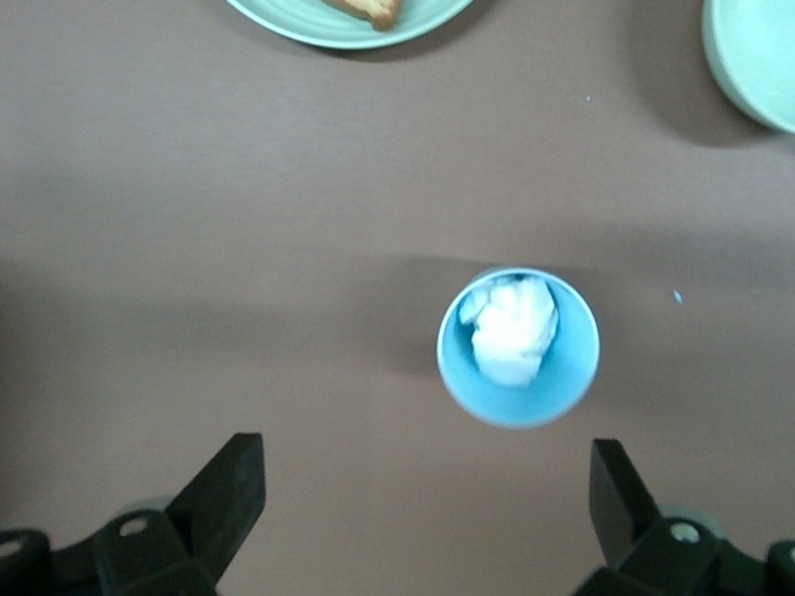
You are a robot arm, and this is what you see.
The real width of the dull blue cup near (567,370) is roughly 8.5 cm.
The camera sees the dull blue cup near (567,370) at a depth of 29.7 cm.
